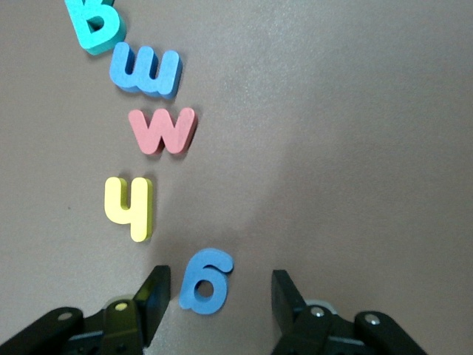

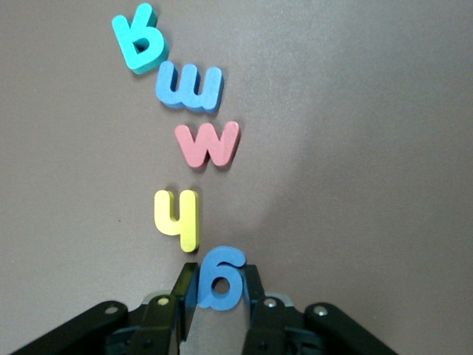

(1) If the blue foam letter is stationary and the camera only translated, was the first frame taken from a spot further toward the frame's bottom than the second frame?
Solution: No.
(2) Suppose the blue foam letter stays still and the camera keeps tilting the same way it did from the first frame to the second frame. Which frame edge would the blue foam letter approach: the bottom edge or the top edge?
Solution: The top edge.
